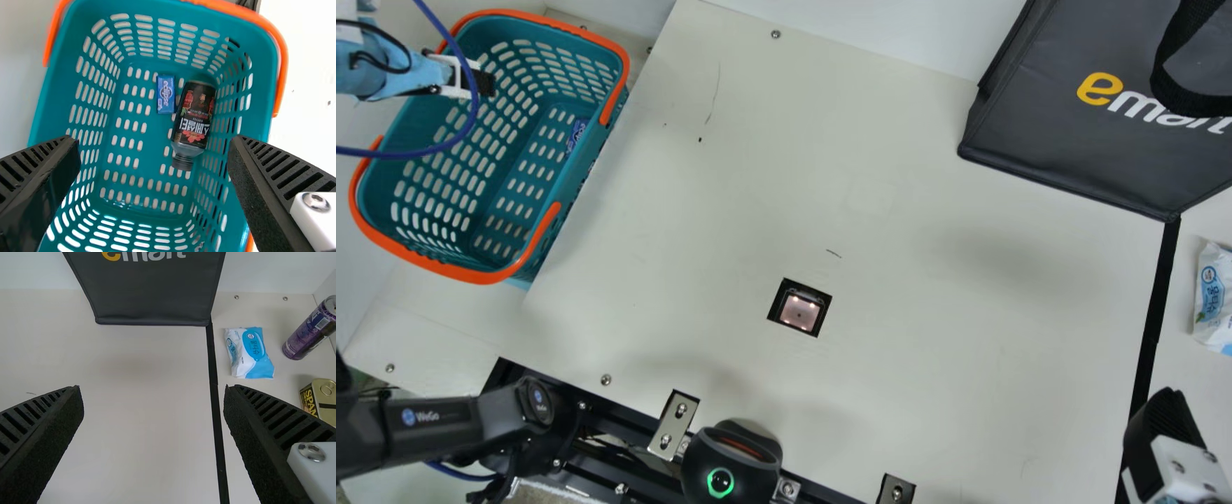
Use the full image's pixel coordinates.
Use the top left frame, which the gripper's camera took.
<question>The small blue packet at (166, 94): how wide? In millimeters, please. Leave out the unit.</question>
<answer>36</answer>
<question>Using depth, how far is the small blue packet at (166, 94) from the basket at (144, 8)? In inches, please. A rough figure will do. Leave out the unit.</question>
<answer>6</answer>
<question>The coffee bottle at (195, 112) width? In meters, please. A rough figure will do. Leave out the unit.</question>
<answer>0.06</answer>
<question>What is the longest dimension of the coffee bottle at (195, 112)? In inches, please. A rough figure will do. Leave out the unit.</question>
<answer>6</answer>
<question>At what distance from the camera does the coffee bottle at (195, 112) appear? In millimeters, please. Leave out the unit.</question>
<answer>361</answer>
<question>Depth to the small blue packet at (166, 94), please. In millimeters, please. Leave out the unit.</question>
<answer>401</answer>
